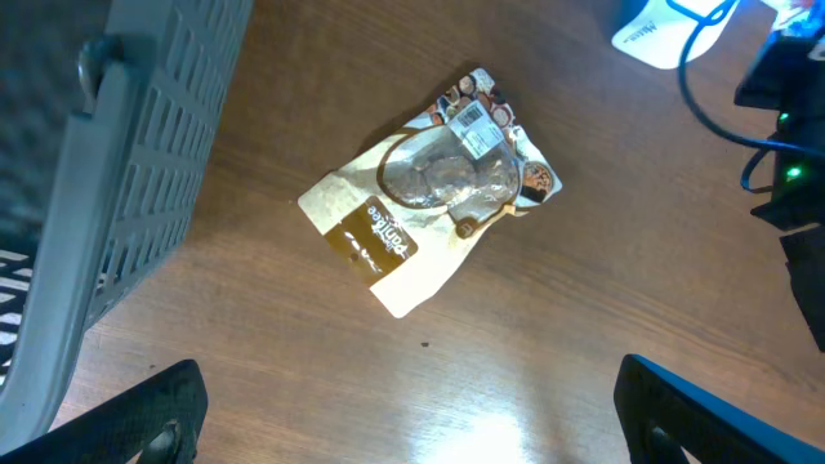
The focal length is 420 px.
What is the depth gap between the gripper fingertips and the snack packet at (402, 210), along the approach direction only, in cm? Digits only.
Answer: 30.5
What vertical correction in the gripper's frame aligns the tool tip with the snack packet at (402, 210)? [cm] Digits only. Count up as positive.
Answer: -8.8
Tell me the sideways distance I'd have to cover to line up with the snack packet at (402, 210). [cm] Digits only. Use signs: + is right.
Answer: -1.2
